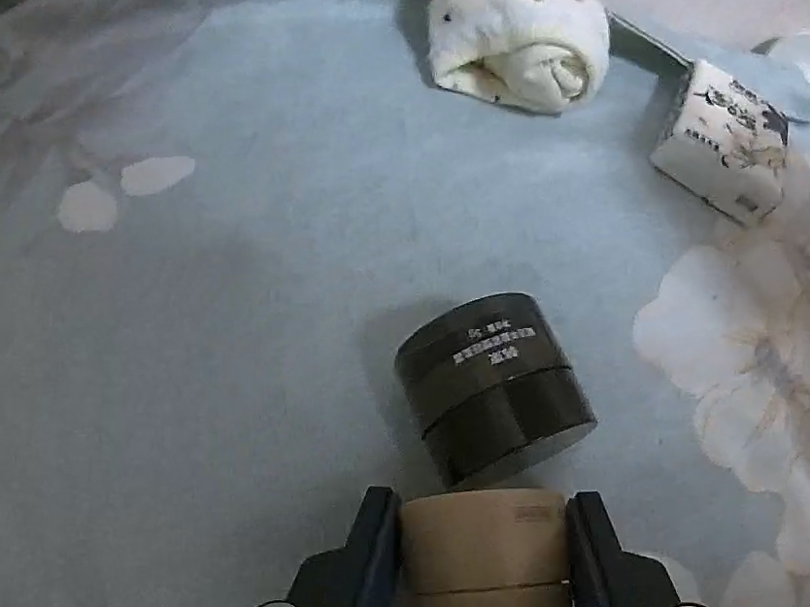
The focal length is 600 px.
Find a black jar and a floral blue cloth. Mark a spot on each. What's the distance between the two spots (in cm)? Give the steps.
Black jar: at (492, 389), depth ≈ 13.6 cm
Floral blue cloth: at (143, 347), depth ≈ 14.2 cm
Difference across the image ≈ 9.4 cm
Depth difference = 14.2 − 13.6 = 0.6 cm
Distance = √(difference across the image² + depth difference²) = √(9.4² + 0.6²) = 9.4 cm
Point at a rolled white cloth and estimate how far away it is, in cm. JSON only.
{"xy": [512, 36], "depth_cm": 18.0}
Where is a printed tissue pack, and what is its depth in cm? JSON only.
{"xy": [728, 149], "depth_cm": 20.3}
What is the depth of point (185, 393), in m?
0.140
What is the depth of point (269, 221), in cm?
16.6
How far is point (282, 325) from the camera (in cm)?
15.4
